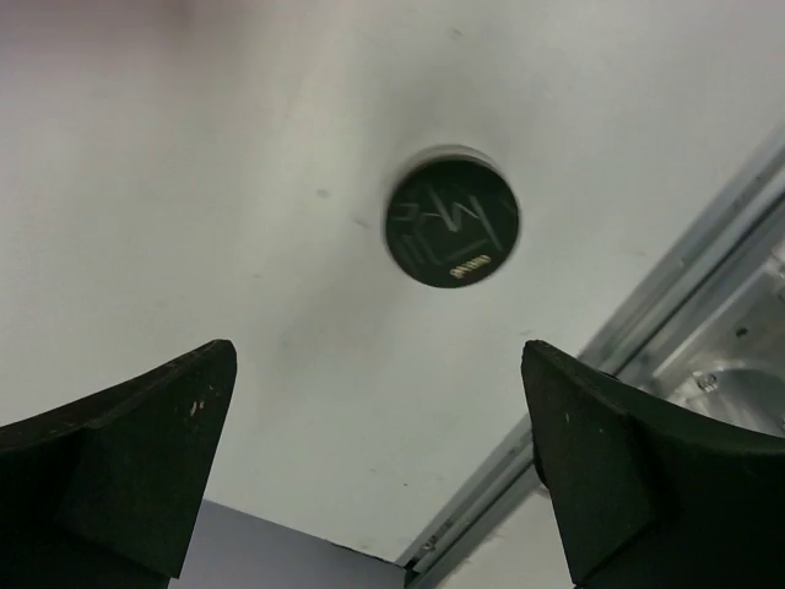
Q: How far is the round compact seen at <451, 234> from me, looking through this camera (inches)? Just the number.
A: 8.6
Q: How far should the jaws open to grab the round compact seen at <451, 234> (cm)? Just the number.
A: 6.1
